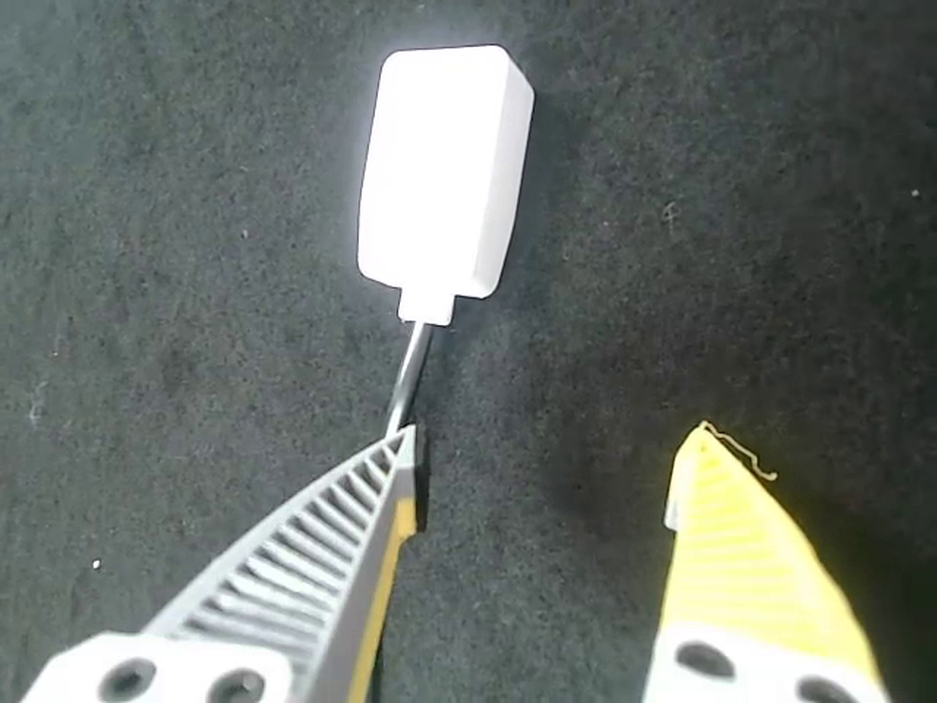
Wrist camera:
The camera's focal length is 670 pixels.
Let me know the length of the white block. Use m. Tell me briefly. The object referred to as the white block is roughly 0.058 m long.
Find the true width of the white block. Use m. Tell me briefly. A grasp on the white block requires a jaw opening of about 0.034 m.
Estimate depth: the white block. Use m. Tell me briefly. Along the camera's viewing axis, the white block is 0.137 m out.
